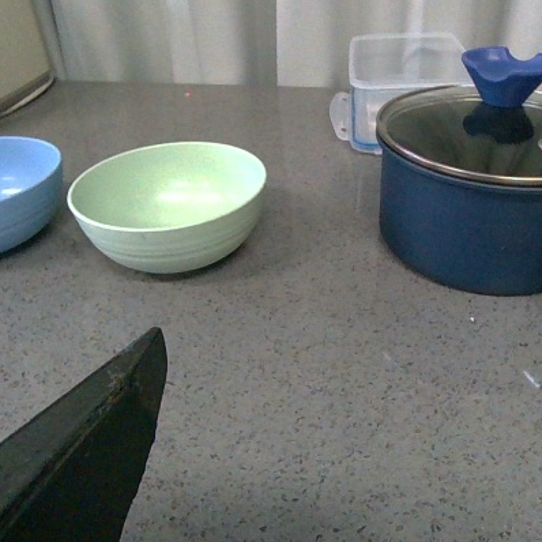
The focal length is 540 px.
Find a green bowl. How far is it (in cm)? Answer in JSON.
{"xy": [169, 207], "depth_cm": 42.6}
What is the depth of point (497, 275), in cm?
33.9
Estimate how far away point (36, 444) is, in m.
0.069
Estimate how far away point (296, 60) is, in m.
0.723
